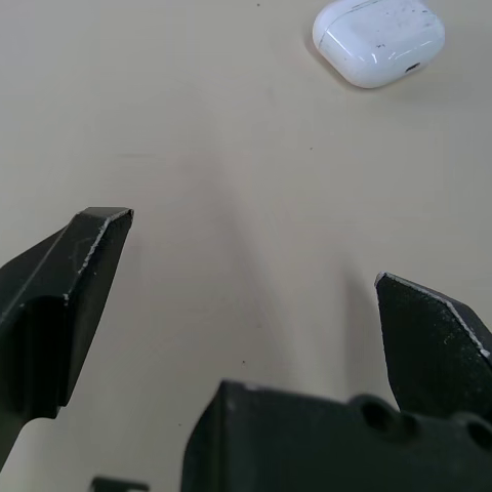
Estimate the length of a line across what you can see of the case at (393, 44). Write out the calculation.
Actual span ≈ 4.7 cm
Endpoints: (314, 44), (443, 44)
Span in pixels = 443 − 314 = 129 px
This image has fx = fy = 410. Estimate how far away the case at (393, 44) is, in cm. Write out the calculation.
Depth = focal length × actual span / span in pixels = 410 × 4.7 / 129 = 14.9 cm
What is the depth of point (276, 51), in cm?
15.7
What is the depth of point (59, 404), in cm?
6.8
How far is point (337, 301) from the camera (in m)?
0.114
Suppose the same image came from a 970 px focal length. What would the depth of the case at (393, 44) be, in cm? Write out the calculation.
Depth = focal length × actual span / span in pixels = 970 × 4.7 / 129 = 35.3 cm
